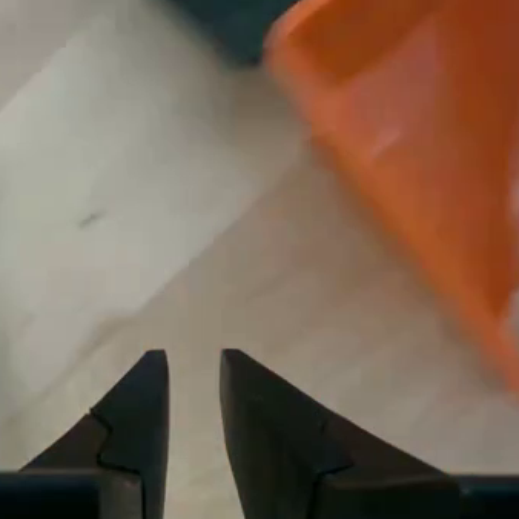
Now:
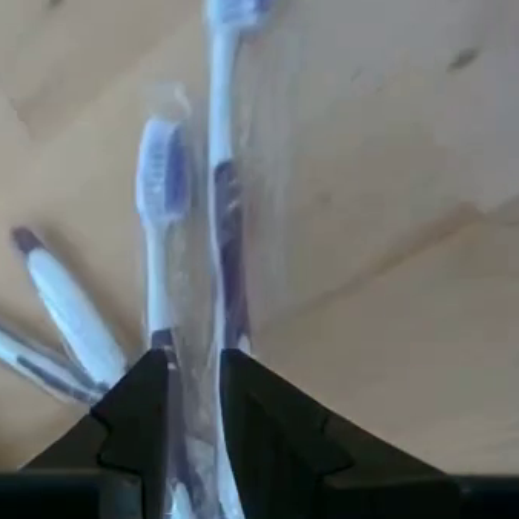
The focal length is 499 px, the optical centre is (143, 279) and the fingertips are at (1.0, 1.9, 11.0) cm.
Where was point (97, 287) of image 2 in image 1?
out of view
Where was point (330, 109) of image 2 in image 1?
[17, 257]
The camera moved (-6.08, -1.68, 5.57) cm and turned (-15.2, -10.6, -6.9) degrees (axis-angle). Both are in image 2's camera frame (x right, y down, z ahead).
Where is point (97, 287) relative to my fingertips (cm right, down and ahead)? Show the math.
Match in image 1: out of view, so can't triangulate
Depth ≈ 17.3 cm
Right of the camera = (x - centre x) × depth / focal length = (97 - 143) × 17.3 / 499 = -1.6 cm
Down from the camera = (y - centre y) × depth / focal length = (287 - 279) × 17.3 / 499 = 0.3 cm
Offset = (right, down, depth) - fingertips = (-1.6, 0.3, 17.3) - (1.0, 1.9, 11.0) = (-2.6, -1.6, 6.3) cm
Between the fingers? no
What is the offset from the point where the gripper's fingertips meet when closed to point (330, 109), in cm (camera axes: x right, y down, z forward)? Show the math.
Match in image 1: (17, 257)
Lens distortion: small
Corrected for the turn = (17, 257) rotated by (15.2, 10.6, 6.9) degrees = (120, 112)
Shift in x = 120 - 330 = -210 px
Pixels from centre = 120 - 143 = -23 px
Depth = (focal length × move right - pixels from centre × move ahead) / shift = (499 × (-6.08) - (-23) × 5.57) / (-210) = (-3033.92 - (-128.11)) / (-210) = -2905.81 / (-210) = 13.8 cm
Right of the camera = (x - centre x) × depth / focal length = (330 - 143) × 13.8 / 499 = 5.2 cm
Down from the camera = (y - centre y) × depth / focal length = (109 - 279) × 13.8 / 499 = -4.7 cm
Offset = (right, down, depth) - fingertips = (5.2, -4.7, 13.8) - (1.0, 1.9, 11.0) = (4.2, -6.6, 2.8) cm
Between the fingers? no
